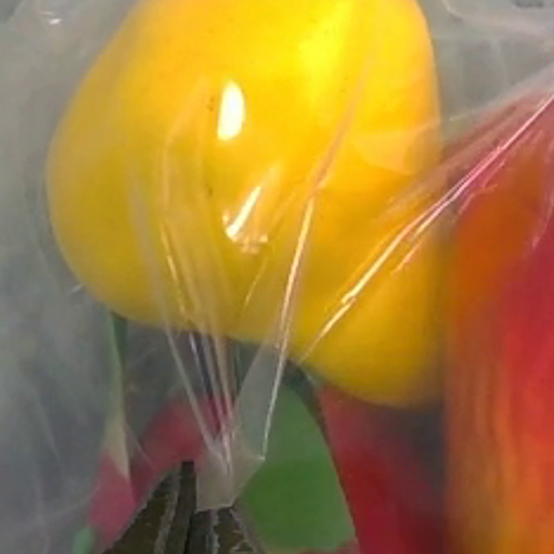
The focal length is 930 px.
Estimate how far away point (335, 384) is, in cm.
15.7
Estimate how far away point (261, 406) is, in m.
0.150
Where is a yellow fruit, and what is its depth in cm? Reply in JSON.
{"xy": [245, 185], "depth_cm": 14.3}
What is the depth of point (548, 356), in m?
0.140
